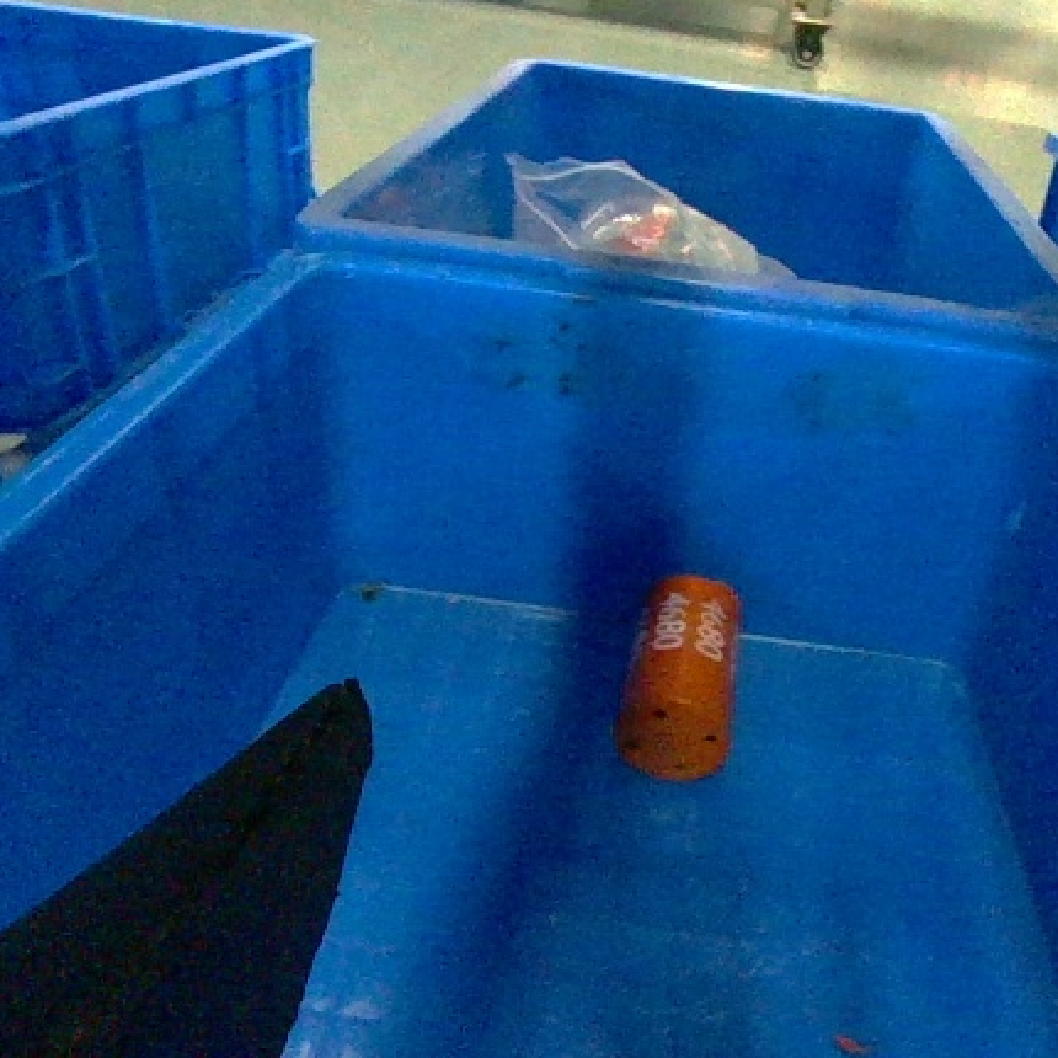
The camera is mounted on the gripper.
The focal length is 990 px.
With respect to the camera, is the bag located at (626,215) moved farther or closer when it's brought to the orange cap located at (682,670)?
closer
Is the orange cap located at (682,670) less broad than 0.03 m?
no
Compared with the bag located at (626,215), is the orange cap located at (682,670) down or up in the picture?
down
